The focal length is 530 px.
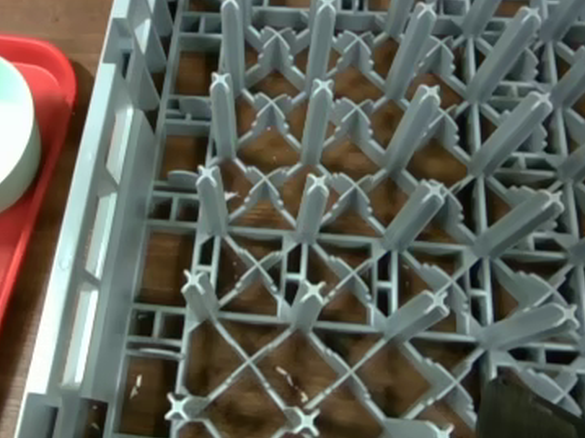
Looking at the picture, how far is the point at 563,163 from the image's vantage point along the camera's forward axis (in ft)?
1.127

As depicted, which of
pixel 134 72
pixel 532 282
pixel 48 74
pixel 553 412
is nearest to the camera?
pixel 553 412

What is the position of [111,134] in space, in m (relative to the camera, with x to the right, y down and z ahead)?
(-0.092, -0.043, 0.260)

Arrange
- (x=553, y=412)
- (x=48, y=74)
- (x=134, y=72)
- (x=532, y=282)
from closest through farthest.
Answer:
1. (x=553, y=412)
2. (x=134, y=72)
3. (x=532, y=282)
4. (x=48, y=74)

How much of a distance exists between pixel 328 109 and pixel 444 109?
0.121m

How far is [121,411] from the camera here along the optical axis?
0.290 metres

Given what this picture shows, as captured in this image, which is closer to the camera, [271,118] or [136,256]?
[136,256]

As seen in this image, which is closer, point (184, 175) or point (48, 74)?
point (184, 175)

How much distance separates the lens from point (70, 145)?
13.60 inches

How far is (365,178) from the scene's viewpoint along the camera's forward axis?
0.336m

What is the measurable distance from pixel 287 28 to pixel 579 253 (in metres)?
0.227

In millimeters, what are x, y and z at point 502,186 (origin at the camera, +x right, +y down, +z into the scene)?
(128, -20, 344)

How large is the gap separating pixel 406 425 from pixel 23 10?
1.286 ft

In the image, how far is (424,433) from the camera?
9.11 inches

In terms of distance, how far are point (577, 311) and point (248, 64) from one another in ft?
0.840

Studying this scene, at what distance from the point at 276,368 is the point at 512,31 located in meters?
0.229

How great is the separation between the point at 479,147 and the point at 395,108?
6.0 centimetres

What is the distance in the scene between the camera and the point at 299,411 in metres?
0.289

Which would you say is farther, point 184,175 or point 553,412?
point 184,175

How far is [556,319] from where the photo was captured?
0.240 meters

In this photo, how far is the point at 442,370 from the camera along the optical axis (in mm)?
293

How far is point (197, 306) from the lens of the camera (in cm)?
28.3

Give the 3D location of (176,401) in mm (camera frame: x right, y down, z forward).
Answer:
(-61, 95, 271)
